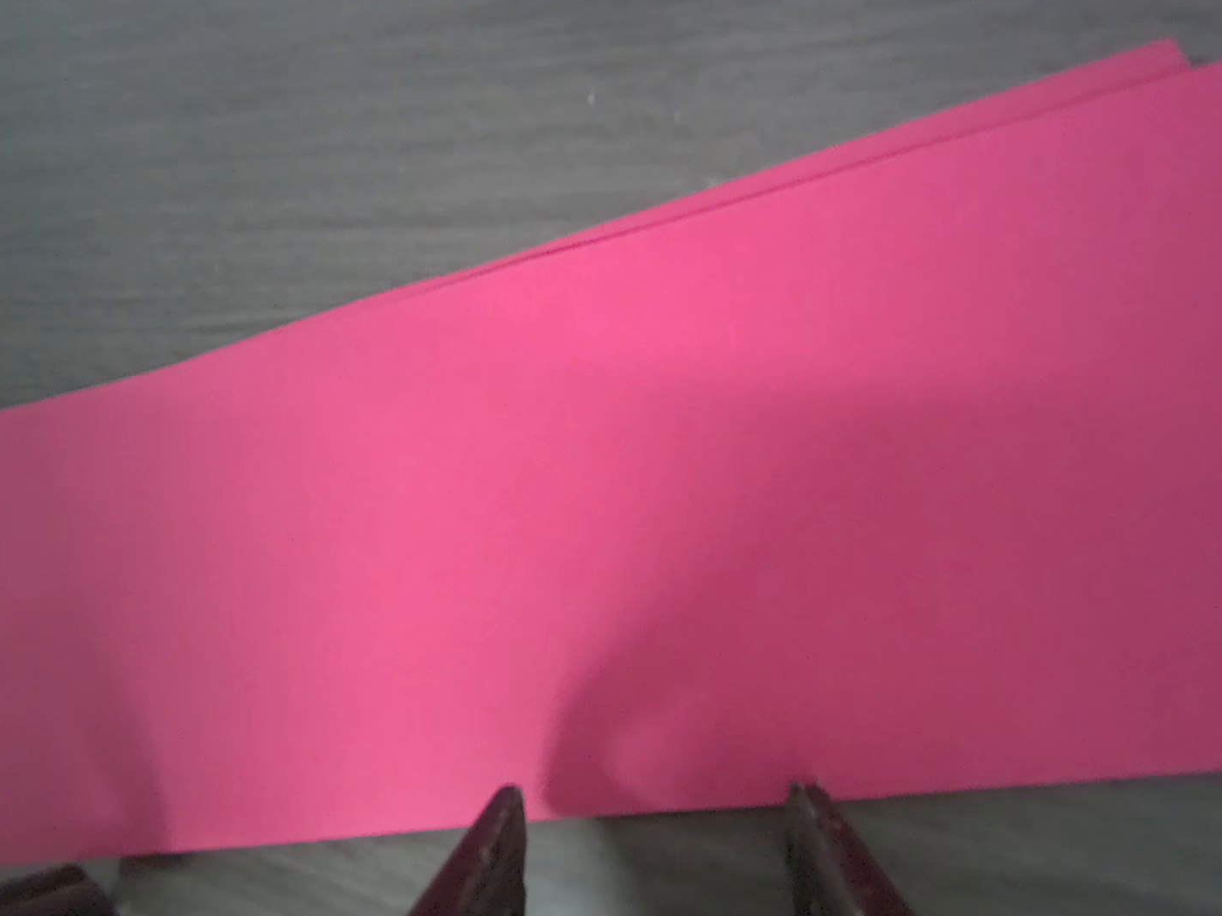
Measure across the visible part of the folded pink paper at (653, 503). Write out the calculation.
Real span ≈ 10.3 cm
Edge pixels: (631, 217), (678, 810)
Span in pixels = √((678 - 631)² + (810 - 217)²) = 595 px
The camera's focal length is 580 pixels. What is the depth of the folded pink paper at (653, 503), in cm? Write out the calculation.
Depth = focal length · real span / span in pixels = 580 · 10.3 / 595 = 10.0 cm
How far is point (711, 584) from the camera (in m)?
0.099
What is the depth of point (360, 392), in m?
0.124
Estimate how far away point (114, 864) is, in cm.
12.9
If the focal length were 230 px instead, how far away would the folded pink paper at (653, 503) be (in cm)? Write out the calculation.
Depth = focal length · real span / span in pixels = 230 · 10.3 / 595 = 4.0 cm
